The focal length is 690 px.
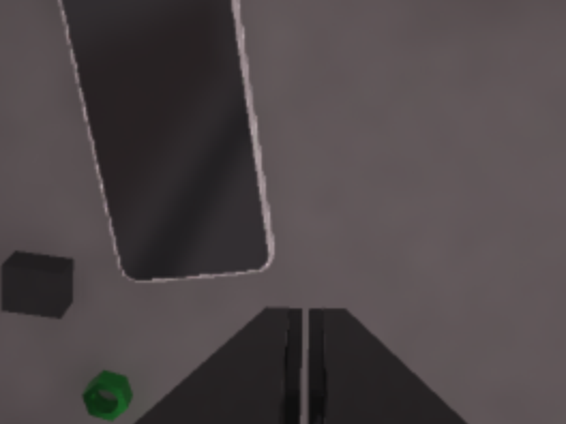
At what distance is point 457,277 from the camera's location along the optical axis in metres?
0.308

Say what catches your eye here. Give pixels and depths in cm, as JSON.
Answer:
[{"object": "nut", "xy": [101, 403], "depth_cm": 34.0}, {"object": "block", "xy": [37, 285], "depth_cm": 30.6}, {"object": "phone", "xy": [168, 103], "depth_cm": 27.7}]

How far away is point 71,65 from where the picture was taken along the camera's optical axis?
0.923 ft

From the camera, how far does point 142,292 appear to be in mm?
321

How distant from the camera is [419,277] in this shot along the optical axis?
309 mm

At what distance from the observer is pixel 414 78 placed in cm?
27.5

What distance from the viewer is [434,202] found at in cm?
29.5

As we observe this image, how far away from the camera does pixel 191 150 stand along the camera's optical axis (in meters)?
0.284

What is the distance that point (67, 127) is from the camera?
0.292 meters

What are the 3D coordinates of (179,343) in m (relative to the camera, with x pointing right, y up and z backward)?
(-0.048, -0.061, -0.330)
